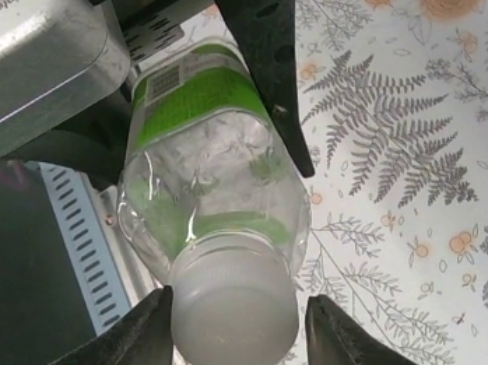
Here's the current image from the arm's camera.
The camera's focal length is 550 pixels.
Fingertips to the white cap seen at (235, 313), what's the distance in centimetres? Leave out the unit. 1.5
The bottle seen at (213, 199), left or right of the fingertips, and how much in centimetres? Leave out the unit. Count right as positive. -0.8
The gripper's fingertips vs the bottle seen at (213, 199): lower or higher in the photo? lower
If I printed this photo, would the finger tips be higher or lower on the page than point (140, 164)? lower
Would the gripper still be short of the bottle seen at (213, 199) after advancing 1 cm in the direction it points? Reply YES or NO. YES
